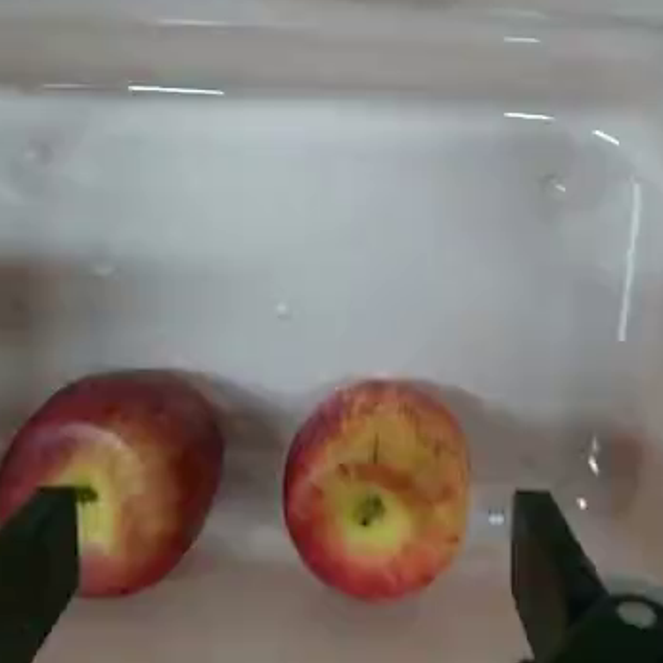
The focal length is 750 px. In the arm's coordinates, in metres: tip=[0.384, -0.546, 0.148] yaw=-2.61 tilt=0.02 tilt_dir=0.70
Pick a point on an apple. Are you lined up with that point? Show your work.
Apple: pixel (133, 439)
Spot straight below the gripper: (332, 337)
Error right in the image ≈ -0.063 m
Error up in the image ≈ -0.020 m
Image right, in the arm's axes = (cos(yaw), sin(yaw)) = (cos(-2.61), sin(-2.61)) = (-0.862, -0.507)
Image up, in the arm's axes = (-sin(yaw), cos(yaw)) = (0.507, -0.862)
Move = error right * image right + error up * image up = -0.063 * (-0.862, -0.507) + (-0.020) * (0.507, -0.862) = (0.044, 0.049) m
New position = tip + move = (0.384, -0.546) + (0.044, 0.049) = (0.428, -0.497) m
Length of the move = sqrt(0.044^2 + 0.049^2) = 0.066 m
Lined up (within 0.02 m)? 0.066 >= 0.02, so no
